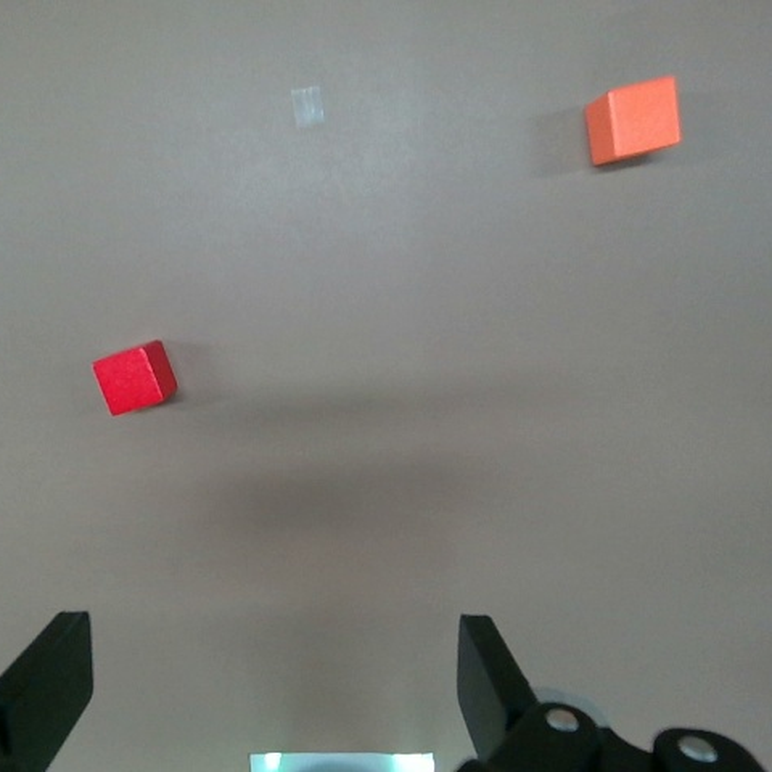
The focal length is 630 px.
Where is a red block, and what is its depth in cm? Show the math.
Location: (135, 377)
Endpoints: (102, 390), (170, 367)
Size in pixels = √((170 − 102)² + (390 − 367)²) = 72 px
True size ≈ 6.2 cm
Distance from the camera = focal length × true size ÷ size in pixels = 630 × 6.2 ÷ 72 = 54.2 cm
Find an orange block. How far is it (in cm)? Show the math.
Location: (631, 121)
Endpoints: (625, 85), (642, 152)
Size in pixels = √((642 − 625)² + (152 − 85)²) = 69 px
True size ≈ 5.1 cm
Distance from the camera = focal length × true size ÷ size in pixels = 630 × 5.1 ÷ 69 = 46.6 cm
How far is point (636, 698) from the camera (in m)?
0.62
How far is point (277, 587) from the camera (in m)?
0.61
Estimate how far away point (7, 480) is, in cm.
60.2
